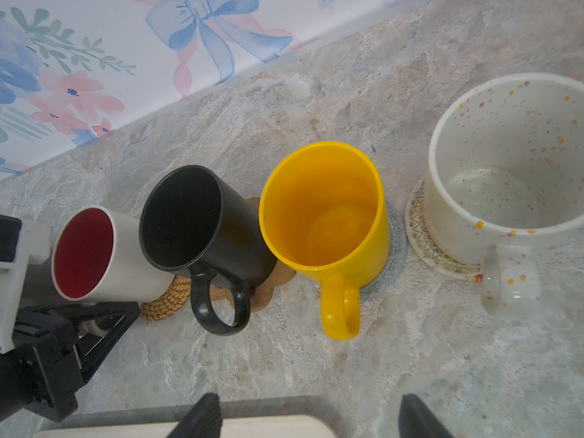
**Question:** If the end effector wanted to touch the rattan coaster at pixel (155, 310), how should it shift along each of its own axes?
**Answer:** It's 17.2 centimetres left, 11.8 centimetres down and 20.1 centimetres forward.

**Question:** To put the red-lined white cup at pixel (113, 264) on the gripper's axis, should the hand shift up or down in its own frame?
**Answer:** It's down in the gripper's frame.

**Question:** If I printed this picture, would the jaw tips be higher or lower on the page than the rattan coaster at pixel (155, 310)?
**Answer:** The jaw tips are lower in the picture.

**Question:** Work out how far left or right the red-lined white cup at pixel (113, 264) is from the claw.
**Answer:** Probably 17.2 centimetres left.

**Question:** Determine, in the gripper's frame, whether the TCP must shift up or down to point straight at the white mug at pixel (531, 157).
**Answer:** For pointing at the white mug at pixel (531, 157), the required vertical shift in gripper coordinates is up.

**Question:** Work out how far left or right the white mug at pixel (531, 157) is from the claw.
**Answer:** Probably 16.0 centimetres right.

